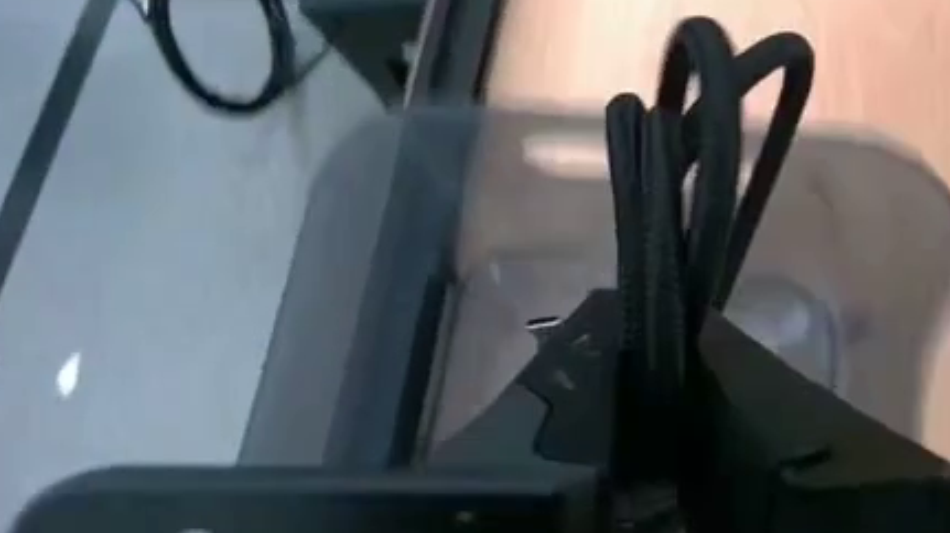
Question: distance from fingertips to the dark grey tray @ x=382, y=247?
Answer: Approximately 0.085 metres.

